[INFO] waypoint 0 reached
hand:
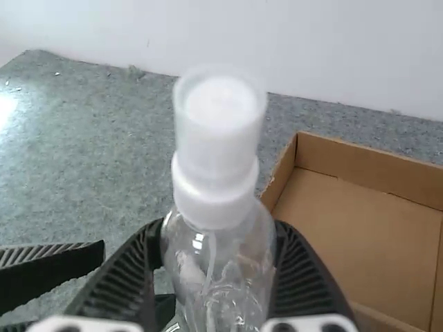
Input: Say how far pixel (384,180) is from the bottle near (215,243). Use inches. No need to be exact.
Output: 11 inches.
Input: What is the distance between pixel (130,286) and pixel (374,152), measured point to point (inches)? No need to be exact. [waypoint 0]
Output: 11 inches.
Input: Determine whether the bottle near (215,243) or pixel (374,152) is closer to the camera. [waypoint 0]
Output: The bottle near (215,243).
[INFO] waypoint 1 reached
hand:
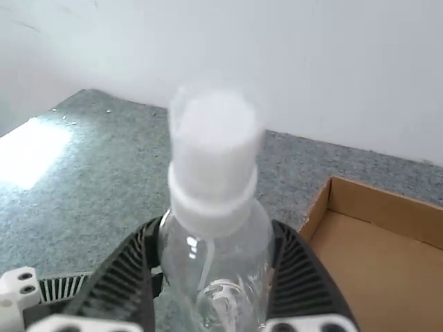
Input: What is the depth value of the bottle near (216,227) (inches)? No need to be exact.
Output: 4 inches.
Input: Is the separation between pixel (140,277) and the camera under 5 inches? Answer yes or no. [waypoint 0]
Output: Yes.
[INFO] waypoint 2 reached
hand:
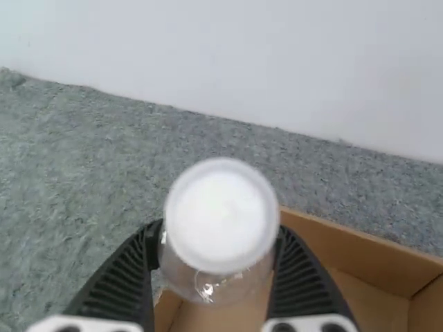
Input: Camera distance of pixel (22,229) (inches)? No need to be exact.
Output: 10 inches.
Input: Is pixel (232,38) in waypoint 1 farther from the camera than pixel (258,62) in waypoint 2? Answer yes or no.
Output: Yes.
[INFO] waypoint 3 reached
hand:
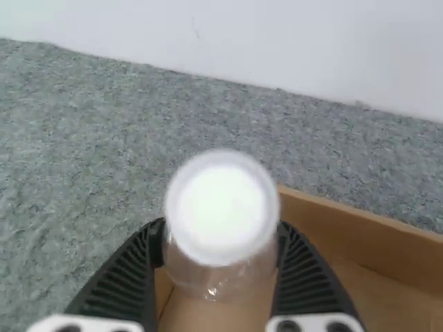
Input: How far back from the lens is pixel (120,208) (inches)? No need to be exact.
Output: 9 inches.
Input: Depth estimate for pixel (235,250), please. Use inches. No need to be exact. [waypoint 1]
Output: 4 inches.
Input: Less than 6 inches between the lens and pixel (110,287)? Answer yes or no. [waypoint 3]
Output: Yes.
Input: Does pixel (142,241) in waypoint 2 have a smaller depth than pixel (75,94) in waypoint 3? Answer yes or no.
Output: Yes.
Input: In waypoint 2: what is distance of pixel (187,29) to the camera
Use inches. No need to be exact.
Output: 12 inches.
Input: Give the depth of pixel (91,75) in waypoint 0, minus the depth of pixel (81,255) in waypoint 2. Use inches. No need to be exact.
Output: 12 inches.
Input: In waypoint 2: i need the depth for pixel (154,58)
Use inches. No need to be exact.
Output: 13 inches.
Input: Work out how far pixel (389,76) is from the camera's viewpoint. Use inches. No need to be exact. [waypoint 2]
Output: 11 inches.
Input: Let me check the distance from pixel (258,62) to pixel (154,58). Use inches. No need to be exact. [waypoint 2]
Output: 4 inches.
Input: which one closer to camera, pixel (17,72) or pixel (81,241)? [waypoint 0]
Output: Pixel (81,241).
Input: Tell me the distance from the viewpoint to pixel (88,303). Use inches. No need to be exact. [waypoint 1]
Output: 3 inches.
